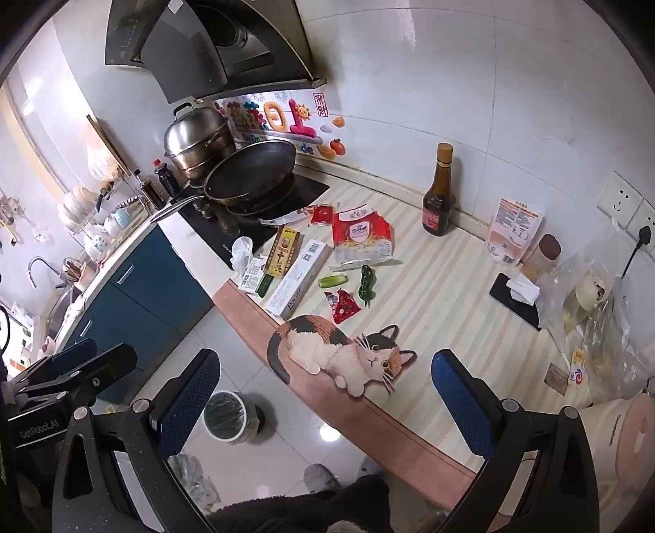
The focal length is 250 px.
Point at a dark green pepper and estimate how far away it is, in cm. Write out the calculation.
Position in the image: (365, 283)
Edges: (366, 307), (368, 265)
Span in the image = √((368 − 366)² + (307 − 265)²) = 42 px
Physical span ≈ 9.5 cm
Depth = focal length × physical span ÷ span in the image = 250 × 9.5 ÷ 42 = 56.5 cm
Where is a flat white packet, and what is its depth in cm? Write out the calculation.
Position in the image: (252, 275)
Edges: (245, 291), (263, 256)
Span in the image = √((263 − 245)² + (291 − 256)²) = 39 px
Physical span ≈ 10.4 cm
Depth = focal length × physical span ÷ span in the image = 250 × 10.4 ÷ 39 = 66.7 cm
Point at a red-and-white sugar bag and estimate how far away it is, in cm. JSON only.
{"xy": [362, 242], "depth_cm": 62.9}
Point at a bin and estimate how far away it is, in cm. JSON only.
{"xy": [225, 416], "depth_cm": 107.8}
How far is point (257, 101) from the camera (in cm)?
77.9
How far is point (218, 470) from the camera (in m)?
1.02
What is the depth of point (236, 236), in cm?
75.9
